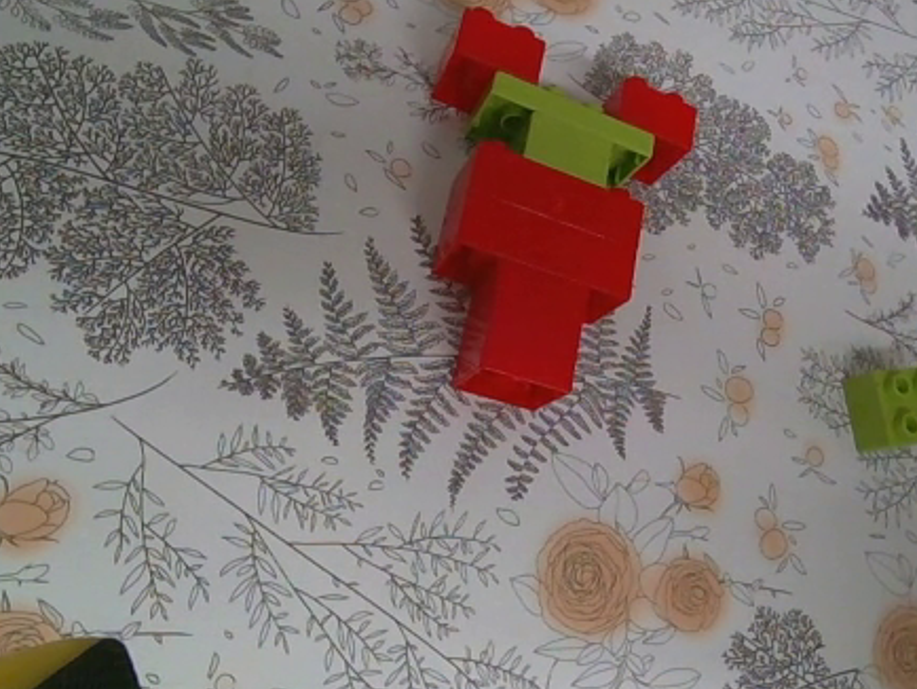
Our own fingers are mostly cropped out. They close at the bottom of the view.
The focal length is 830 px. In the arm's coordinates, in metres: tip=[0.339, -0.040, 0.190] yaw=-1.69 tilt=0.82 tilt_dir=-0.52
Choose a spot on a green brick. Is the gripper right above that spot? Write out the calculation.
Green brick: at (890, 402)
Where the gripper would land: (315, 639)
Gap right in the image: about 0.221 m
Gap up in the image: about 0.087 m
Image right, in the arm's axes = (cos(yaw), sin(yaw)) = (cos(-1.69), sin(-1.69)) = (-0.119, -0.993)
Image up, in the arm's axes = (-sin(yaw), cos(yaw)) = (0.993, -0.119)
Move = gap right * image right + gap up * image up = 0.221 * (-0.119, -0.993) + 0.087 * (0.993, -0.119) = (0.060, -0.230) m
Goal = tip + move = (0.339, -0.040) + (0.060, -0.230) = (0.399, -0.270) m
Length of the move = sqrt(0.060^2 + (-0.230)^2) = 0.238 m
Lined up (within 0.02 m)? 0.238 >= 0.02, so no
